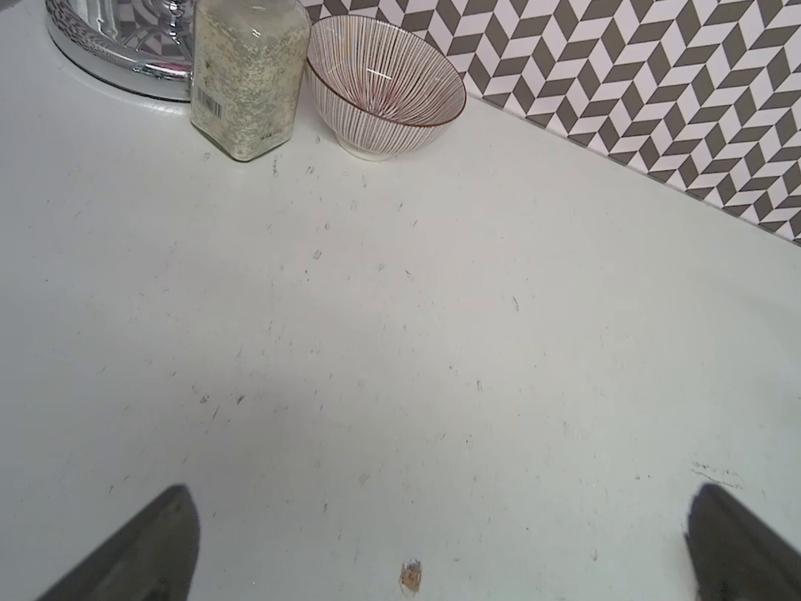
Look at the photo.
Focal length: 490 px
<question>In the camera view, which side of the spice jar, left or right, faces toward the gripper?</question>
<answer>right</answer>
<question>Which vertical rule-of-thirds line is the spice jar nearer to: left or right?</question>
<answer>left</answer>
